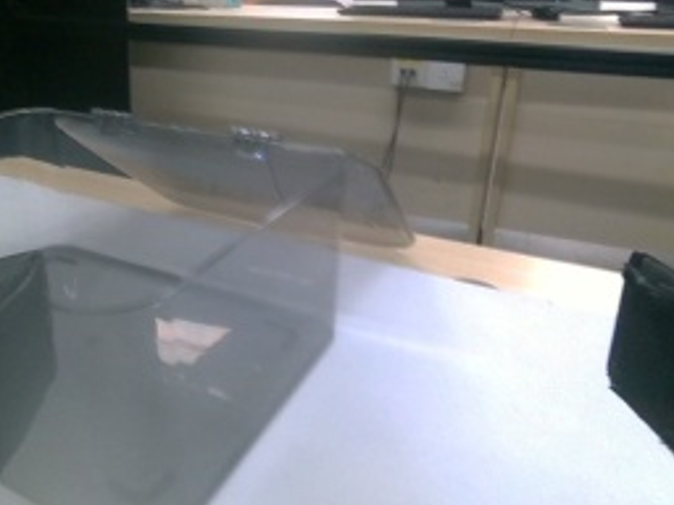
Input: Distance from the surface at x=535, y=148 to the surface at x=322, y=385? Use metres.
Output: About 1.276 metres, straight-line.
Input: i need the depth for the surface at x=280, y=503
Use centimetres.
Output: Looks like 21.4 centimetres.
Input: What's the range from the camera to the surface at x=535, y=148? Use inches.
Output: Roughly 55.7 inches.
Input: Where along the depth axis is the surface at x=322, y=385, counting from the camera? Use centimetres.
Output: Estimated at 27.5 centimetres.
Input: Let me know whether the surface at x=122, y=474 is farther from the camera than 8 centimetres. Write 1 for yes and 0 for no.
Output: 1
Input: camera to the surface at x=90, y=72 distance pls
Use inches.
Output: 51.3 inches or so.
